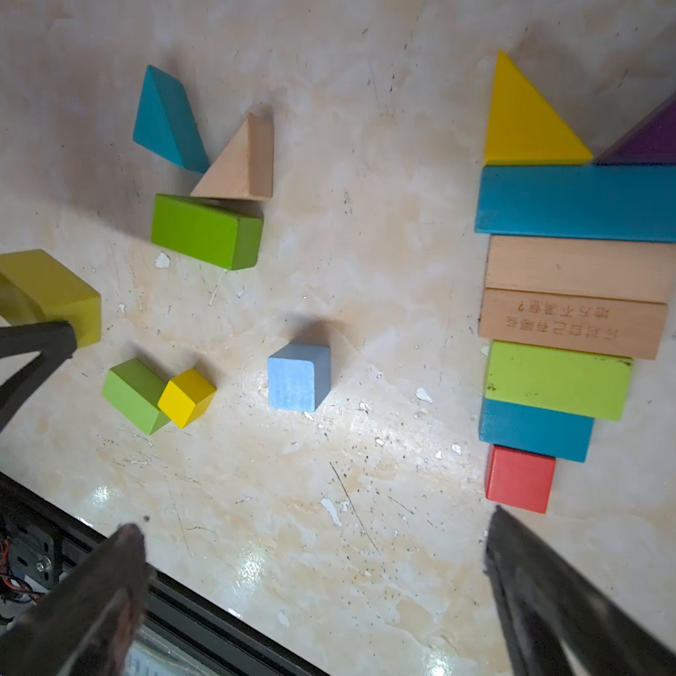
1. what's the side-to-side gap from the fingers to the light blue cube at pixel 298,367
Lining my fingers up with the light blue cube at pixel 298,367 takes a sideways move of 14 millimeters to the left.
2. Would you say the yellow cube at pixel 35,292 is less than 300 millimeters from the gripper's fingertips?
yes
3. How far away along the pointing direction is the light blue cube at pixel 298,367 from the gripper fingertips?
In the gripper's forward direction, the gap from the tips to the light blue cube at pixel 298,367 measures 125 millimeters.
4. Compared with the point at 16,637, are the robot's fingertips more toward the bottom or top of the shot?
The robot's fingertips are nearer the top of the shot than the point at 16,637.
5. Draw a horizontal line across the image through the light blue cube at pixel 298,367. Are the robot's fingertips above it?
No.
